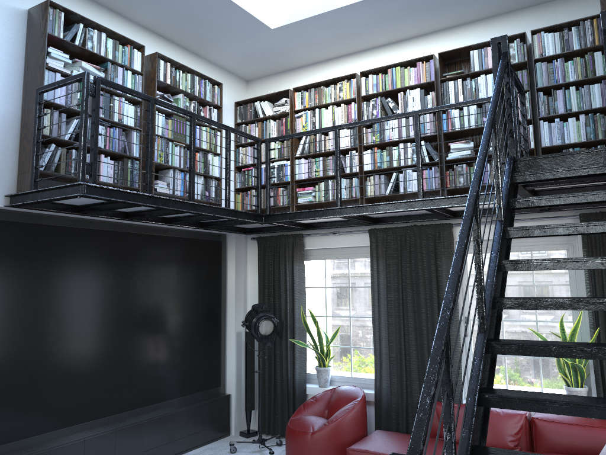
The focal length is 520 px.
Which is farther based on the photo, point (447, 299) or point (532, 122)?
point (532, 122)

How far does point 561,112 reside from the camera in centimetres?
481

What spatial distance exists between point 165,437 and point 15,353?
6.27 feet

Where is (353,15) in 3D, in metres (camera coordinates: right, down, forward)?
(0.52, -1.98, 5.43)

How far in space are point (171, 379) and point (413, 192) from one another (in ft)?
10.7

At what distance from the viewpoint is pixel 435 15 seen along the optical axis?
547cm

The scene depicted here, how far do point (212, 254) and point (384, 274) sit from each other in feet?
6.96

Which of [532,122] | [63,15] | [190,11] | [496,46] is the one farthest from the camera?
[190,11]

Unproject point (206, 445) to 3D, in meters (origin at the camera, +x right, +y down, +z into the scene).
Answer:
(-1.09, 2.69, 5.92)

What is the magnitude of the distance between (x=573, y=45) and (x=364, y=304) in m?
3.38

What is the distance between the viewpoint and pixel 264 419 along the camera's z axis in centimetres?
628

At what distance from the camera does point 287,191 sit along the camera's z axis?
20.6 feet

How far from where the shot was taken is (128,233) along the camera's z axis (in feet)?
17.5

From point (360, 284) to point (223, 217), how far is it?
194 centimetres

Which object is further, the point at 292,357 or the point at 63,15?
the point at 292,357

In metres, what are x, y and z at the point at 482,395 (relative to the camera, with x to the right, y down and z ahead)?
(0.69, 0.73, 2.02)

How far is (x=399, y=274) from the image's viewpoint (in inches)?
220

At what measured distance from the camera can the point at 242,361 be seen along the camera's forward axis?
6553mm

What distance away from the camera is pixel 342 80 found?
243 inches

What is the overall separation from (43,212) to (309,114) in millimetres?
3124

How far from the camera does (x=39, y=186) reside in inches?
174

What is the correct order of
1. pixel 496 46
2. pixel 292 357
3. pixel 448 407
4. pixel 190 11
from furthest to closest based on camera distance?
pixel 292 357, pixel 190 11, pixel 496 46, pixel 448 407

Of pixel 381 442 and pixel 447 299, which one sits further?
pixel 381 442
